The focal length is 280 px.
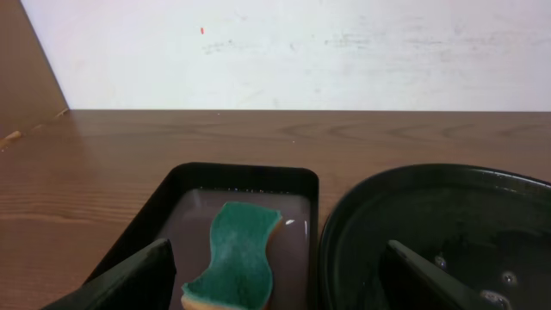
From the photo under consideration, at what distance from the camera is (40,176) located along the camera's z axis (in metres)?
0.428

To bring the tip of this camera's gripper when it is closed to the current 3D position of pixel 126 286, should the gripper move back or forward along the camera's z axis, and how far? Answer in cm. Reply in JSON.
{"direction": "back", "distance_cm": 2.6}

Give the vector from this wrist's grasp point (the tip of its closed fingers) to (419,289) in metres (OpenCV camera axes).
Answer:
(0.039, 0.002, -0.022)

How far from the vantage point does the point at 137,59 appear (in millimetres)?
579

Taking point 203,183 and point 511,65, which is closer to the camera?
point 203,183

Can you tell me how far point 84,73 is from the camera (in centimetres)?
60.5

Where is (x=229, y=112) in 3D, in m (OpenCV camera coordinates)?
(-0.106, -0.095, 0.615)

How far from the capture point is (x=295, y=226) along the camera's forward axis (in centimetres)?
32.0

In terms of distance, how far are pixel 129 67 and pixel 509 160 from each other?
2.352ft

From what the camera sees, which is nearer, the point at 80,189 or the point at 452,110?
the point at 80,189

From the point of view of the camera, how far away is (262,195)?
1.203 ft

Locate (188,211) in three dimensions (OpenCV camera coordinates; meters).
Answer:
(-0.110, 0.069, 0.348)

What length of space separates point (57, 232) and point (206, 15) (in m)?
0.423

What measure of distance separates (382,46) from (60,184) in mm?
587

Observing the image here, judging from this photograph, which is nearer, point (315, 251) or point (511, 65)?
point (315, 251)

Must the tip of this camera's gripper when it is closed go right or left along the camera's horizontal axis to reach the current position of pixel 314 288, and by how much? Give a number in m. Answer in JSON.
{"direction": "right", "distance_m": 0.034}

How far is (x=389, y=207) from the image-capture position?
1.114 feet

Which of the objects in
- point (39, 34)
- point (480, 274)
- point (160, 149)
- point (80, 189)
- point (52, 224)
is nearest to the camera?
point (480, 274)

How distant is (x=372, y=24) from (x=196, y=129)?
1.258ft

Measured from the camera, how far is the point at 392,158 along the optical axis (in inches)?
17.32

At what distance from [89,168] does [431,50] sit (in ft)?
2.097

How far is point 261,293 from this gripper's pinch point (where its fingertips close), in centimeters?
15.4

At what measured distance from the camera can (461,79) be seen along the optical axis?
1.815 feet

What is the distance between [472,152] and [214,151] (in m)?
0.419

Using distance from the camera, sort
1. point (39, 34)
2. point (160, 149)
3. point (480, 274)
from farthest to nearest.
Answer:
1. point (39, 34)
2. point (160, 149)
3. point (480, 274)

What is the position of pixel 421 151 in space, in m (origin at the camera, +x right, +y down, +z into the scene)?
(0.234, -0.006, 0.452)

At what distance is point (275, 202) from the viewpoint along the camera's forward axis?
13.98 inches
